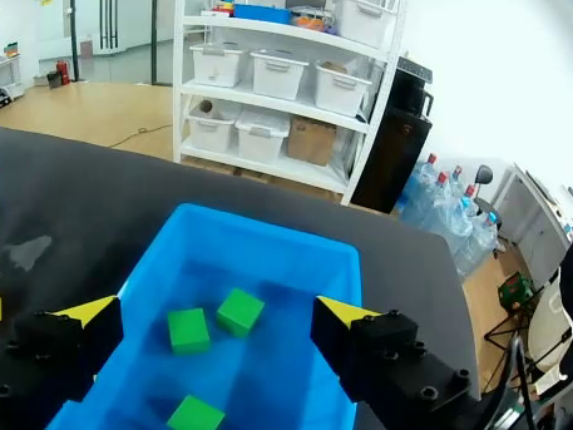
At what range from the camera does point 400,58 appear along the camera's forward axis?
132.8 centimetres

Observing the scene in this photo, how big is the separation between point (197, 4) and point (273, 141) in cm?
110.2

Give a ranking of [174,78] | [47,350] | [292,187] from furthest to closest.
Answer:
[292,187] → [174,78] → [47,350]

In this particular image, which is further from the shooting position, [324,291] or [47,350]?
[324,291]

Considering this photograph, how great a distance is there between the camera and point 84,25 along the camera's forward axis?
2034mm

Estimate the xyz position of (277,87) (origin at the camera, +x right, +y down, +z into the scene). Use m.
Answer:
(-0.021, -0.652, 1.252)

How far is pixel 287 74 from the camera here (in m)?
1.199

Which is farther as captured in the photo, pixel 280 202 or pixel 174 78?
pixel 174 78

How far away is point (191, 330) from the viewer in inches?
7.20

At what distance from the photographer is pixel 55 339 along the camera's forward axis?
50mm

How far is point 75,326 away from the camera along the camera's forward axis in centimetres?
6.1

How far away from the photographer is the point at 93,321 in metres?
0.072

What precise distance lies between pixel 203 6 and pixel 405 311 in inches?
74.76

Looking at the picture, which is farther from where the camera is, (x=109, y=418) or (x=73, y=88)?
(x=73, y=88)

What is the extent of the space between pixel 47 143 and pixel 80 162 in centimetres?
15.0

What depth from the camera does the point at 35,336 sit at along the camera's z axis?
4.7 centimetres

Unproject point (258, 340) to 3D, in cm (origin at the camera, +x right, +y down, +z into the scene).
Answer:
(-2.0, 11.2, 21.9)

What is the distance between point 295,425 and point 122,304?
0.167 metres

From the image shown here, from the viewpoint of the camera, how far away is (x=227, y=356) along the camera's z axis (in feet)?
0.655

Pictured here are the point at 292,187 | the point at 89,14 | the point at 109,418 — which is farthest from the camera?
the point at 89,14

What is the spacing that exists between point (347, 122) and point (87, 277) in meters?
1.302

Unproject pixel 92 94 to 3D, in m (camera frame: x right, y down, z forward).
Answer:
(-2.259, -1.489, 2.313)

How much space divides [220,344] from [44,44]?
15.167 feet
